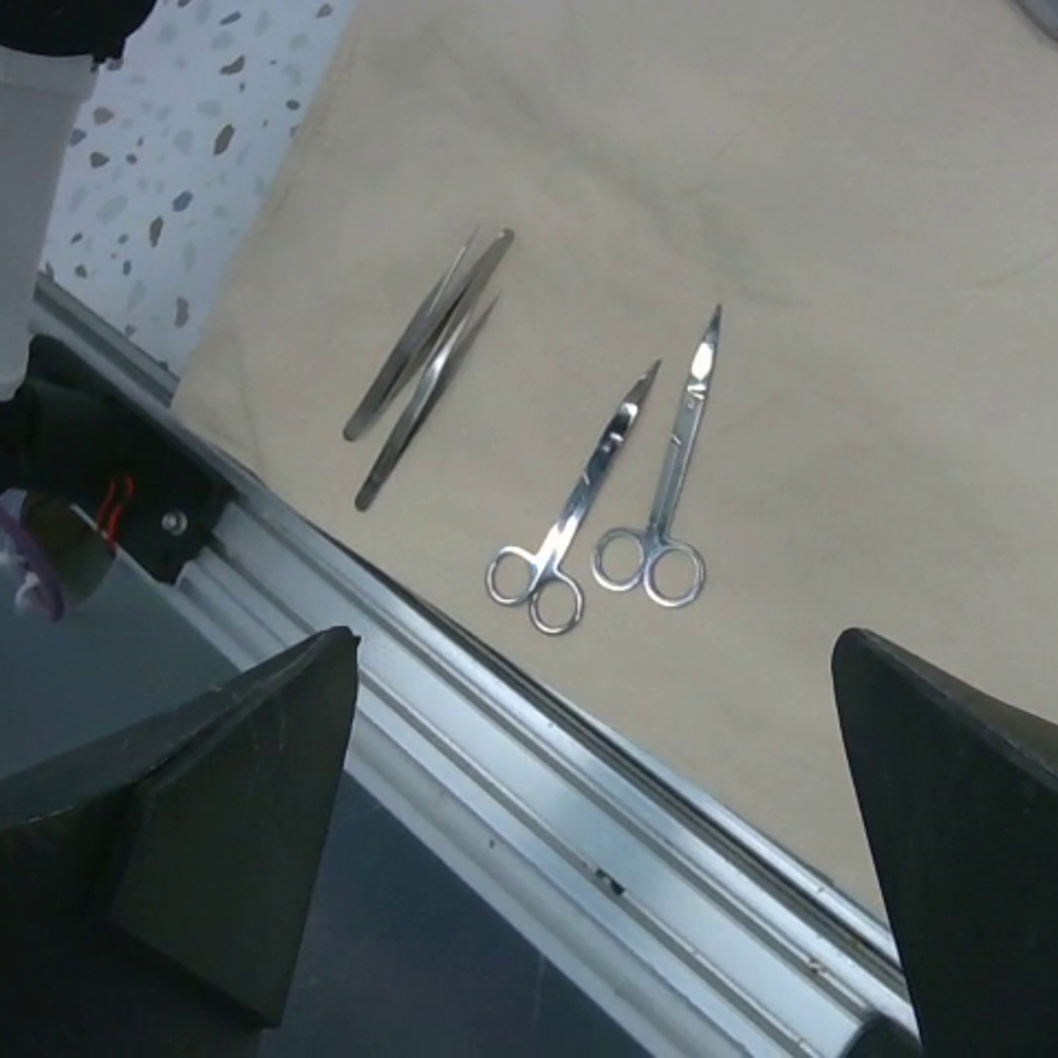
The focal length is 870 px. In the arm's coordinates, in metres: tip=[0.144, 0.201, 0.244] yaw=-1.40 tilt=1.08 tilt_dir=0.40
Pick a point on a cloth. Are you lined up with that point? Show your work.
Cloth: pixel (992, 252)
Where the gripper would land if lowered vertically: (808, 665)
Gap right in the image ≈ 0.079 m
Gap up in the image ≈ 0.164 m
Image right, in the arm's axes = (cos(yaw), sin(yaw)) = (cos(-1.40), sin(-1.40)) = (0.170, -0.985)
Image up, in the arm's axes = (-sin(yaw), cos(yaw)) = (0.985, 0.170)
Move = gap right * image right + gap up * image up = 0.079 * (0.170, -0.985) + 0.164 * (0.985, 0.170) = (0.175, -0.050) m
New position = tip + move = (0.144, 0.201) + (0.175, -0.050) = (0.319, 0.151) m
Distance to move = sqrt(0.175^2 + (-0.050)^2) = 0.182 m
Lined up (within 0.02 m)? 0.182 >= 0.02, so no
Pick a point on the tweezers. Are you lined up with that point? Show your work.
Tweezers: pixel (444, 325)
Where the gripper would land if lowered vertically: (808, 665)
Gap right in the image ≈ -0.176 m
Gap up in the image ≈ 0.170 m
Image right, in the arm's axes = (cos(yaw), sin(yaw)) = (cos(-1.40), sin(-1.40)) = (0.170, -0.985)
Image up, in the arm's axes = (-sin(yaw), cos(yaw)) = (0.985, 0.170)
Move = gap right * image right + gap up * image up = -0.176 * (0.170, -0.985) + 0.170 * (0.985, 0.170) = (0.138, 0.202) m
New position = tip + move = (0.144, 0.201) + (0.138, 0.202) = (0.282, 0.403) m
Distance to move = sqrt(0.138^2 + 0.202^2) = 0.245 m
Lined up (within 0.02 m)? 0.245 >= 0.02, so no
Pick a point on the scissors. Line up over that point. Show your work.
Scissors: pixel (543, 567)
Where the gripper would land if lowered vertically: (808, 665)
Gap right in the image ≈ -0.121 m
Gap up in the image ≈ 0.045 m
Image right, in the arm's axes = (cos(yaw), sin(yaw)) = (cos(-1.40), sin(-1.40)) = (0.170, -0.985)
Image up, in the arm's axes = (-sin(yaw), cos(yaw)) = (0.985, 0.170)
Move = gap right * image right + gap up * image up = -0.121 * (0.170, -0.985) + 0.045 * (0.985, 0.170) = (0.024, 0.127) m
New position = tip + move = (0.144, 0.201) + (0.024, 0.127) = (0.168, 0.328) m
Distance to move = sqrt(0.024^2 + 0.127^2) = 0.129 m
Lined up to begin with (within 0.02 m)? 0.129 >= 0.02, so no
